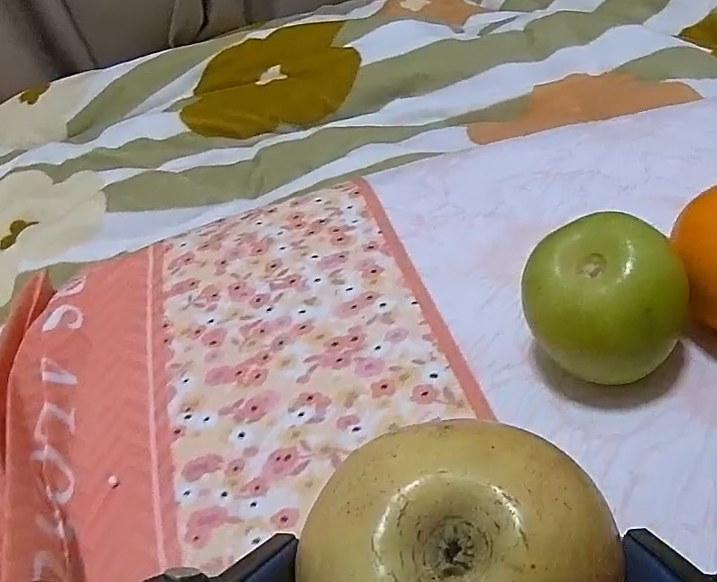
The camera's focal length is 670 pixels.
Of the yellowish apple at [460, 573] and the surface at [369, 217], which has the smaller depth?
=> The yellowish apple at [460, 573].
At what distance from the camera does the surface at [673, 261] appear?
=> 191mm.
The surface at [318, 511] is it farther from camera than the surface at [65, 34]?
=> No.
Which one's nearer, the surface at [503, 35] or the surface at [216, 326]?
=> The surface at [216, 326].
Estimate depth: the surface at [159, 184].
=> 765mm.
What's the as-the-crow-flies distance from the yellowish apple at [460, 573] to the surface at [503, 35]?
=> 834mm.
